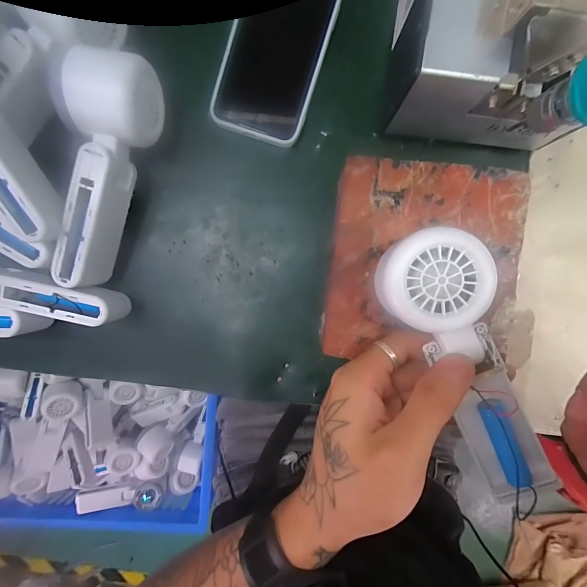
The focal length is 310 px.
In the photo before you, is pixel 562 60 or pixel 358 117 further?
pixel 358 117

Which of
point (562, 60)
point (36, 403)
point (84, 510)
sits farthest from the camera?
point (84, 510)

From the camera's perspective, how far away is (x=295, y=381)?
265mm

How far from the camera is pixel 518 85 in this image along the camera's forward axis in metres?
0.179

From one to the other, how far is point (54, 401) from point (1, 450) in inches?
7.61

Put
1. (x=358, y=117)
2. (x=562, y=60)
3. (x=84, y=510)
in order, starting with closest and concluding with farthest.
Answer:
(x=562, y=60)
(x=358, y=117)
(x=84, y=510)

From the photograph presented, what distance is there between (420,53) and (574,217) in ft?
0.633

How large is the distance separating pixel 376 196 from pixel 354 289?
68 mm

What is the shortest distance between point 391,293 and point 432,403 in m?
0.063

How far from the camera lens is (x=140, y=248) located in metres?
0.258

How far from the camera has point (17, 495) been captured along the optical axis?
0.581 metres

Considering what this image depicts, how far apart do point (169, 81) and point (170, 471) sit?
2.307 feet

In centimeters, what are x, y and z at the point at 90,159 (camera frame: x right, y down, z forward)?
(-14.0, -9.3, 21.3)

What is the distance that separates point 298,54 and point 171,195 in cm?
16.7

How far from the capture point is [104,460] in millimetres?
611

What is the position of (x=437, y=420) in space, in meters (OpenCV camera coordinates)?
(0.078, 0.068, 0.166)

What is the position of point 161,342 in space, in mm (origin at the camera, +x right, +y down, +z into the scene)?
(-113, 42, 263)

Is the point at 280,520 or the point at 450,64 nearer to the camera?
the point at 450,64

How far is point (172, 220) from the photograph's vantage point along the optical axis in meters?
0.257

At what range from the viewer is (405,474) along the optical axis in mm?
156

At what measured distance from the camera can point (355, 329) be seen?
0.222 m

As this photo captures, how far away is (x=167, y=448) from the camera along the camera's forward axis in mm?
611

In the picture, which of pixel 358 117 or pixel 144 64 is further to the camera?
pixel 358 117
